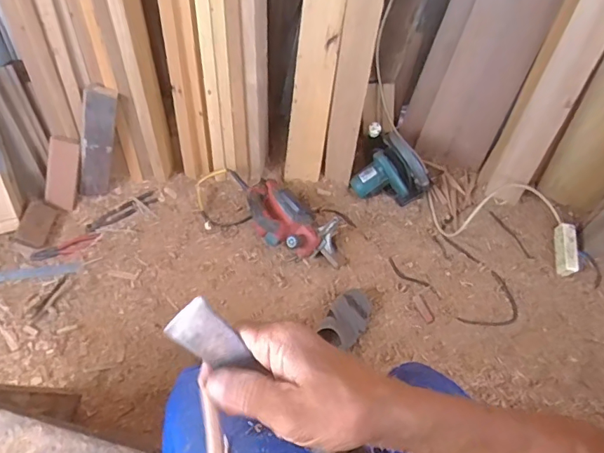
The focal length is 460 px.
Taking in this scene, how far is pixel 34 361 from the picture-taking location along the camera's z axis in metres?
1.21

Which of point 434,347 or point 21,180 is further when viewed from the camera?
point 21,180

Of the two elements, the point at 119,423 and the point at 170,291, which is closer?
the point at 119,423

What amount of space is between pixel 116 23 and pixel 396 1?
0.74 m

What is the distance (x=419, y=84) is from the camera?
4.693 feet

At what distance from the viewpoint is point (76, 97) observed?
125.5 centimetres

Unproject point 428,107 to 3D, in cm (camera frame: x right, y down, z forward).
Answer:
(40.7, -38.0, 144.0)

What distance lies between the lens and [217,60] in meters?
1.18

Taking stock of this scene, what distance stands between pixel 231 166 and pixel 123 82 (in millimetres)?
367

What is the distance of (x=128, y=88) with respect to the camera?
1235 mm

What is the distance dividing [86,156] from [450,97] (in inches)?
43.04

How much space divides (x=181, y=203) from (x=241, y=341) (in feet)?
3.84

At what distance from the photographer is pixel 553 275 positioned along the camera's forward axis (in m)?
1.31

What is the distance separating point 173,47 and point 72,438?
933 millimetres

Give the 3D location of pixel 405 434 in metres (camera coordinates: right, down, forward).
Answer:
(0.067, 0.134, 0.291)

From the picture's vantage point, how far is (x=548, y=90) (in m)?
1.10

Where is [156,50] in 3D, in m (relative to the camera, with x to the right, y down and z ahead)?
(-0.377, -0.458, 1.216)

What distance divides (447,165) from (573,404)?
2.544 feet

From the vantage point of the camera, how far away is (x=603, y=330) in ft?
4.10

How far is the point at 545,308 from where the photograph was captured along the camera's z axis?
1.27m

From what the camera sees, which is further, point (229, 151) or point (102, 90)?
point (229, 151)
